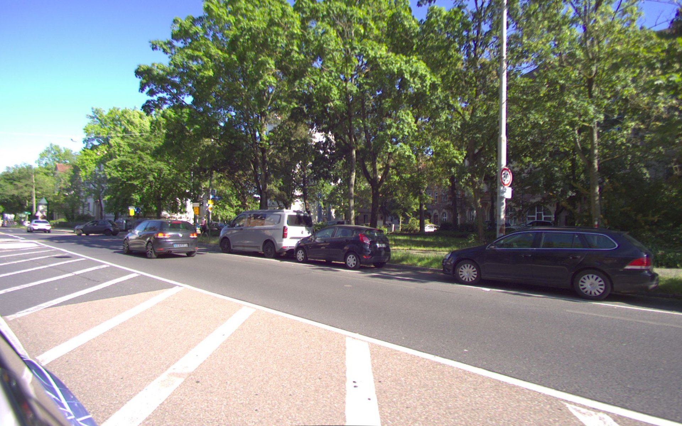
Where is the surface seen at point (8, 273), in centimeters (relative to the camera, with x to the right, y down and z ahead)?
(-859, 157, 930)

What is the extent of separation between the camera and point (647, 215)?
42.3ft

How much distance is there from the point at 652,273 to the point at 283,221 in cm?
1119

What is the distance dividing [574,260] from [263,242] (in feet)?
36.1

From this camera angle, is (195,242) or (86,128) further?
(86,128)

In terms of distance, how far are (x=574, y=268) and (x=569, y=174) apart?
34.5 feet

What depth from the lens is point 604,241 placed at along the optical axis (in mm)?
7283

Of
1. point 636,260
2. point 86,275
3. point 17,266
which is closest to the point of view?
point 636,260

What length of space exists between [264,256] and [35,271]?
293 inches

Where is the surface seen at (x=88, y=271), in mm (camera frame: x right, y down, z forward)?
(-6523, 1523, 9337)

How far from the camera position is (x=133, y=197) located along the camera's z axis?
46.8m

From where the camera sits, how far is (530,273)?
804cm

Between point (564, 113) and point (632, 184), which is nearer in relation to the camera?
point (564, 113)

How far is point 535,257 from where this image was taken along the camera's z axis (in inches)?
311

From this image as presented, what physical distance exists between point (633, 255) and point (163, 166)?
37692 millimetres

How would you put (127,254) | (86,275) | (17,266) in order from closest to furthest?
1. (86,275)
2. (17,266)
3. (127,254)

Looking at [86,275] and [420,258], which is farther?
[420,258]

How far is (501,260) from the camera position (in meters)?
8.44

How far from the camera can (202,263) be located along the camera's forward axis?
36.7ft

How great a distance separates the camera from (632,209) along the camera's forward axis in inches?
519

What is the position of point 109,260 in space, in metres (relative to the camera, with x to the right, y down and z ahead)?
(-7.72, 1.60, 12.12)

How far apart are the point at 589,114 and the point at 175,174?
38.4 metres

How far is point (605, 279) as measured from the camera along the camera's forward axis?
279 inches
